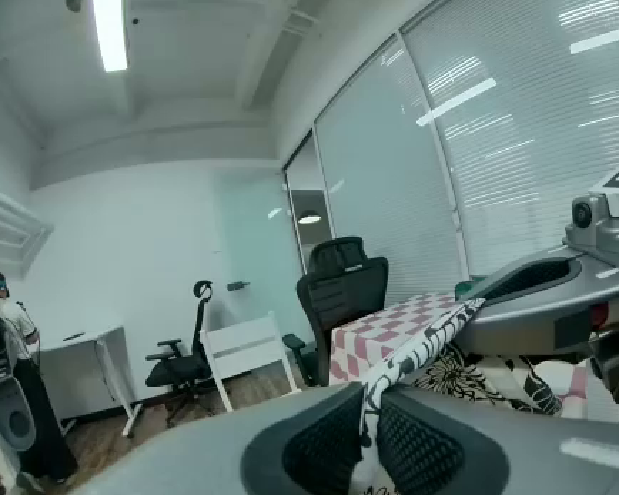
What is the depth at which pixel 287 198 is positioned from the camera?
277.6cm

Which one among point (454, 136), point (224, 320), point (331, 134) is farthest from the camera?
point (224, 320)

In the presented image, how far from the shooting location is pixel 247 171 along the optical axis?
2644 millimetres

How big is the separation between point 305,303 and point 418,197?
31.72 inches

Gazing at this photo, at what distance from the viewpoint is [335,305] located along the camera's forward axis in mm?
1005

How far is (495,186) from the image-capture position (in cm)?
69.3

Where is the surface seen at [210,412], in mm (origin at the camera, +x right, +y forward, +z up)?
(-915, 1488, -1337)

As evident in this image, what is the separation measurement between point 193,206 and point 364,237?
75.29 inches

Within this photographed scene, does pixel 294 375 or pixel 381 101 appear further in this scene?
pixel 294 375

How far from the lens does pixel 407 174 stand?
3.647ft

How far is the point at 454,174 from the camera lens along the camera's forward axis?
2.822 ft

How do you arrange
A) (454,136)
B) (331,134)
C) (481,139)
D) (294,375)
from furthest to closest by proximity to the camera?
(294,375) → (331,134) → (454,136) → (481,139)

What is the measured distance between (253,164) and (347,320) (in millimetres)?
2337

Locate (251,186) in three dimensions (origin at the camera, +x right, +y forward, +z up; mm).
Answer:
(-702, 2636, 738)

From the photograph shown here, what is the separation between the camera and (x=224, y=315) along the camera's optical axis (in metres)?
2.278

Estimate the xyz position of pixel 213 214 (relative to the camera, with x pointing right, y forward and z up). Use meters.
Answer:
(-1.073, 2.416, 0.375)

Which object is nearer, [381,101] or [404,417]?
[404,417]

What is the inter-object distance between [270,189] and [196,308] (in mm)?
1609

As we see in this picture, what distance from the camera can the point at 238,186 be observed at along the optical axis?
257.6cm

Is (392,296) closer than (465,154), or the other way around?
(465,154)

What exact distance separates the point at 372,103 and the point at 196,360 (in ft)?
7.793

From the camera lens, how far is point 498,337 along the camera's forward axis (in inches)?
3.02

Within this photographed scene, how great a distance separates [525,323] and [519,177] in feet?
3.144
